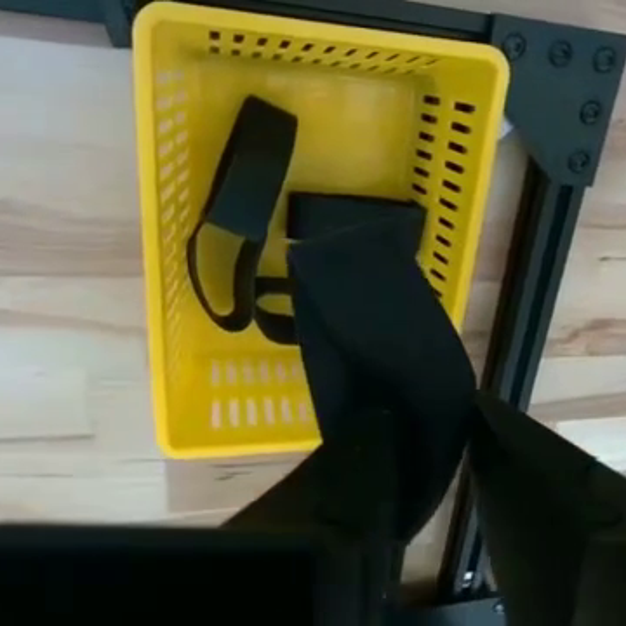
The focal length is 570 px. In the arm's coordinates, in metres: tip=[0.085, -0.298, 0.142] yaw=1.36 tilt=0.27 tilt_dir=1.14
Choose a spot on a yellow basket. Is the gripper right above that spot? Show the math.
Yellow basket: at (392, 96)
Going straight down, the gripper lands at: (433, 411)
Gap right in the picture ≈ 0.034 m (measured in the arm's xy plane; from this camera angle, the point appears left of the landing spot)
Gap up in the picture ≈ 0.049 m
Picture right, in the arm's axes = (cos(yaw), sin(yaw)) = (cos(1.36), sin(1.36)) = (0.209, 0.978)
Picture up, in the arm's axes = (-sin(yaw), cos(yaw)) = (-0.978, 0.209)
Move = gap right * picture right + gap up * picture up = 0.034 * (0.209, 0.978) + 0.049 * (-0.978, 0.209) = (-0.041, 0.043) m
Goal = tip + move = (0.085, -0.298) + (-0.041, 0.043) = (0.044, -0.255) m
Distance to move = sqrt((-0.041)^2 + 0.043^2) = 0.059 m
Lined up (within 0.02 m)? 0.059 >= 0.02, so no
